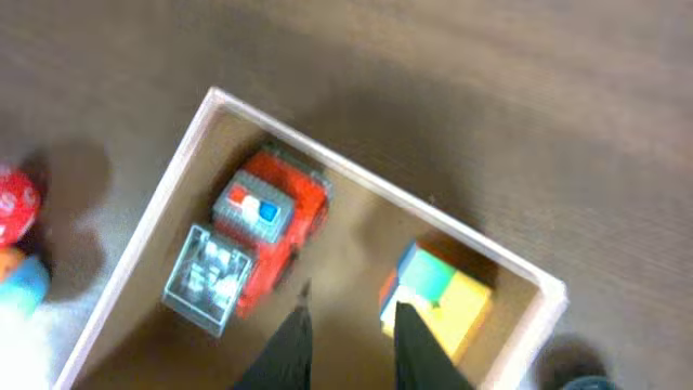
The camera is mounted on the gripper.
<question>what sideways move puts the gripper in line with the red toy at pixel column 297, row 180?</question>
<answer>3.0 cm to the left to line up with the red toy at pixel column 297, row 180.</answer>
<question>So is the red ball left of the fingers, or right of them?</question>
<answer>Left, as far as I can tell.</answer>
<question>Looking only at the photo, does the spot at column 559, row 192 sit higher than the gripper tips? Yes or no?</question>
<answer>Yes.</answer>
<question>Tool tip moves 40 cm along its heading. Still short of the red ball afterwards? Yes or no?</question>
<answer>no</answer>
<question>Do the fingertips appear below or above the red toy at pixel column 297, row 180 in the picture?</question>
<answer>In the picture, the fingertips are below the red toy at pixel column 297, row 180.</answer>
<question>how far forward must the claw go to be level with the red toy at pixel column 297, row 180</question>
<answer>Around 13.4 cm forward.</answer>
